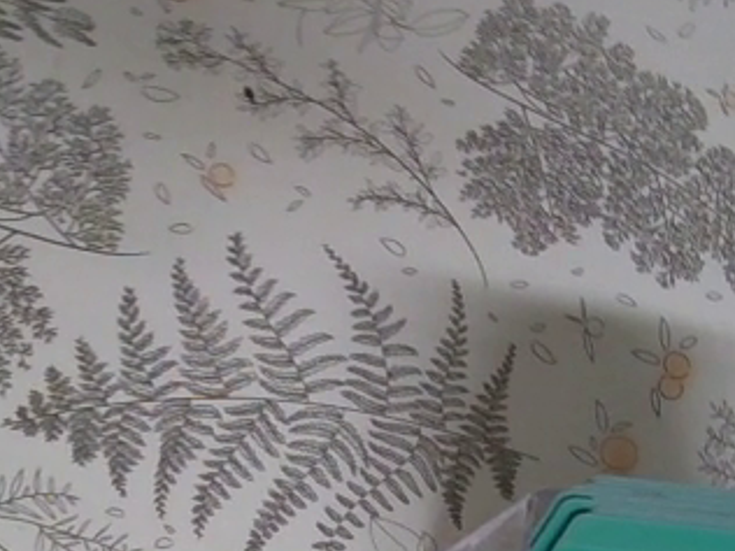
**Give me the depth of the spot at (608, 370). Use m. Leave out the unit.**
0.309

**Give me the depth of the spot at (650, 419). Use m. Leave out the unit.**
0.309

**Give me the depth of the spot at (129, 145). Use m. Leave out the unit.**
0.281

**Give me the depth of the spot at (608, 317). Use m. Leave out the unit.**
0.313

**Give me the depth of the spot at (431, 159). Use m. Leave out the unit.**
0.308

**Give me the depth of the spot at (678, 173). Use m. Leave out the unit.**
0.333

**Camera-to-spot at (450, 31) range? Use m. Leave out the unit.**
0.321

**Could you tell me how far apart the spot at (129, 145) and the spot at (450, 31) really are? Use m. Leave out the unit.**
0.116

